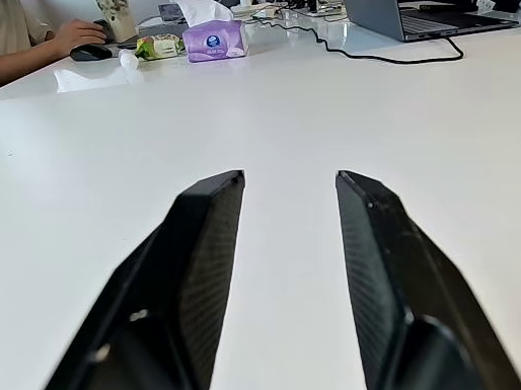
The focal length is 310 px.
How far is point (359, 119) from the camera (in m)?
0.335
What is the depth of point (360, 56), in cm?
53.7
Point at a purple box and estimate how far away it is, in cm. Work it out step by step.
Position in the image: (214, 40)
Edges: (184, 43), (245, 36)
Size in pixels = √((245 - 184)² + (43 - 36)²) = 61 px
Real size ≈ 12.1 cm
Depth = focal length × real size / size in pixels = 310 × 12.1 / 61 = 61.5 cm
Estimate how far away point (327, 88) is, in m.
0.426
